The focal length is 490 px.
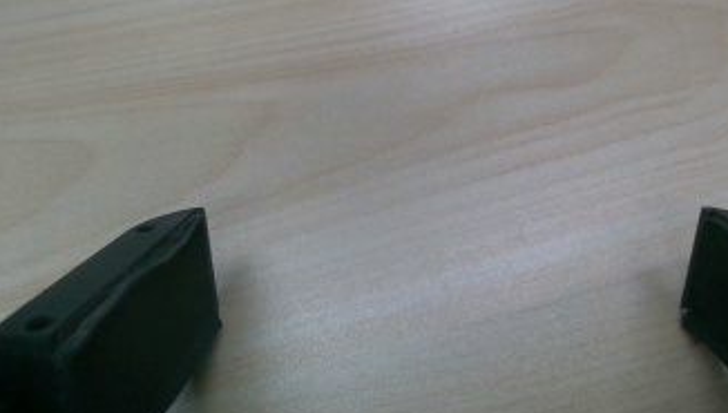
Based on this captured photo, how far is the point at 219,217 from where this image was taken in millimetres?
109

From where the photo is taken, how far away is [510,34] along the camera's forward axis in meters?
0.127

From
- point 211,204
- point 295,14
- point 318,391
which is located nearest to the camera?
point 318,391

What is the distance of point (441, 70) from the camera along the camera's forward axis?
4.86 inches

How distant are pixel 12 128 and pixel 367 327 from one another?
100mm

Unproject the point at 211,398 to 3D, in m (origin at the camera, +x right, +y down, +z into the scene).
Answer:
(-0.028, 0.036, 0.093)

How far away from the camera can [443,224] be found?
105mm

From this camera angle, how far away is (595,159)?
4.29 inches

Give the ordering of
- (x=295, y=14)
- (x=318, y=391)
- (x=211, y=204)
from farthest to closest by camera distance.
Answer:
(x=295, y=14)
(x=211, y=204)
(x=318, y=391)

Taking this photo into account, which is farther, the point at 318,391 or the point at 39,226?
the point at 39,226

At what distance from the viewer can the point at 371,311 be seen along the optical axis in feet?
0.320

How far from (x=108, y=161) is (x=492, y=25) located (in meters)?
0.103

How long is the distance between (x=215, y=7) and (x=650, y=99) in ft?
0.385

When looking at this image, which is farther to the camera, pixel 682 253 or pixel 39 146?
pixel 39 146

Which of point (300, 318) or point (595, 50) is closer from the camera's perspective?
point (300, 318)

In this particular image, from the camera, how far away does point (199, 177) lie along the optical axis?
0.114 meters

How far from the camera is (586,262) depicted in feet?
0.326

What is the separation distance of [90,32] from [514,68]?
0.370 feet

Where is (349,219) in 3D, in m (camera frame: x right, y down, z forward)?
(-0.003, 0.003, 0.106)

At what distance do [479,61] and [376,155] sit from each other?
39 millimetres

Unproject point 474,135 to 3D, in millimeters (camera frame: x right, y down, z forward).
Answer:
(27, -17, 114)

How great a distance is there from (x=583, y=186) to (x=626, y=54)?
1.72 inches

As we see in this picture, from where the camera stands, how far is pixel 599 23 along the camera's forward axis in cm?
12.7
